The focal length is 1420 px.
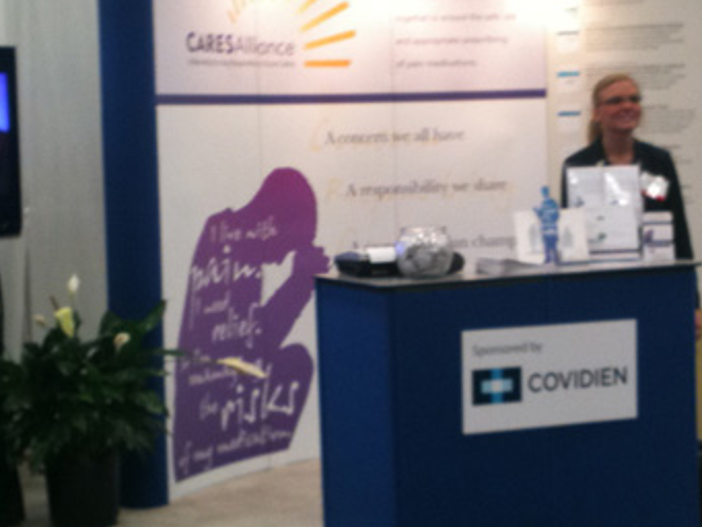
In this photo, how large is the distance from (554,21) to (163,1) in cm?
195

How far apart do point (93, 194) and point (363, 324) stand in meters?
2.41

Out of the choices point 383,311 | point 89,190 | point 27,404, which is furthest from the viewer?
point 89,190

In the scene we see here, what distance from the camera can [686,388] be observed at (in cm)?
414

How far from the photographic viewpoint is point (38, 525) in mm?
5189

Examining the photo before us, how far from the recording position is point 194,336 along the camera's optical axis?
5.50m

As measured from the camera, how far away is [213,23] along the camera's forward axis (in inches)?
217

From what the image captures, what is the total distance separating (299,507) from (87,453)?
2.74 ft

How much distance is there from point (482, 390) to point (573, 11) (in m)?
2.95

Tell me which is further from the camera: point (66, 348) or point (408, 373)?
point (66, 348)

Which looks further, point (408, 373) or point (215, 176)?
point (215, 176)

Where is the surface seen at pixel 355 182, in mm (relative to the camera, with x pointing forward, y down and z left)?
(6078, -348, -18)

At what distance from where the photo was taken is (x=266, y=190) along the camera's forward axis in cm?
581

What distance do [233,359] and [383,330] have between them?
6.00 ft

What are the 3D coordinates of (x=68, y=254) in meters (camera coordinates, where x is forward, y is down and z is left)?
(5.99, -0.04, 1.18)

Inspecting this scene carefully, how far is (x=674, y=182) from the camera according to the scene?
19.9 feet

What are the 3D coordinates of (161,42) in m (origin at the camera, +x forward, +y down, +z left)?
(5.30, -0.83, 0.71)

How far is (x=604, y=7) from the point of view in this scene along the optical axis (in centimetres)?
629

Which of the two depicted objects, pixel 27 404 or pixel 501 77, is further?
pixel 501 77

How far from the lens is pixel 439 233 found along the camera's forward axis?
3.98 metres

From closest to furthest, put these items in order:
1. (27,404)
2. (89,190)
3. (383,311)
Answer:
(383,311) < (27,404) < (89,190)

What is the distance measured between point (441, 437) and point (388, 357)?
10.7 inches

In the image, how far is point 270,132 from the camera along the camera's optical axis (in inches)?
229
